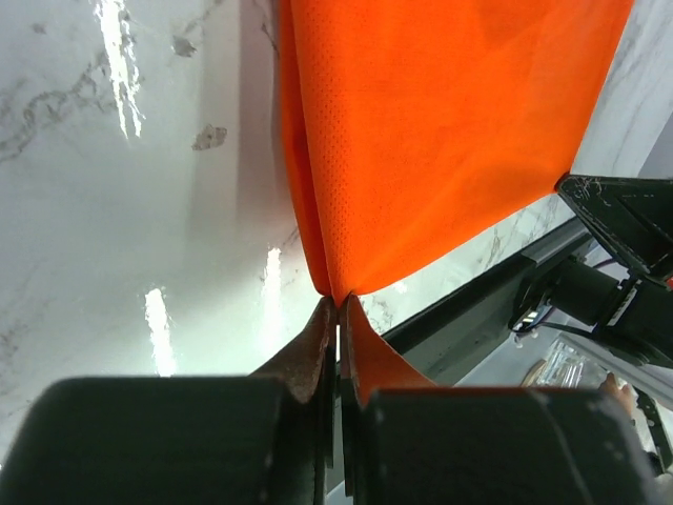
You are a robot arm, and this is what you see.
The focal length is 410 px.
- Is it the case that point x=387, y=65 lies farther from the camera than the orange cloth at x=442, y=137? (yes/no)
- no
- I'd like the distance from the camera to point x=625, y=130. In centimetres, please. Round it. Spell it out.
- forty-four centimetres
- Which is farther from the spot the photo was taken from, point x=541, y=368 or point x=410, y=168?
- point x=541, y=368
- From this vantage point, how far off is point x=287, y=40? In centimetres, please. Round it. Spell it out.
- twelve centimetres
